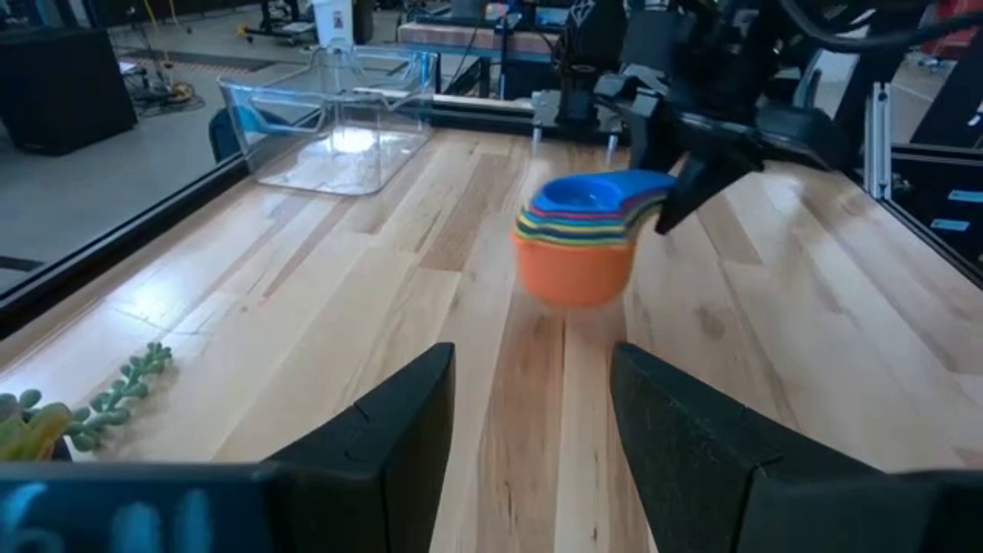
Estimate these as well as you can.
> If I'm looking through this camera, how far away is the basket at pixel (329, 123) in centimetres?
48.5
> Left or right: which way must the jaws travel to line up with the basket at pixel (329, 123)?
left
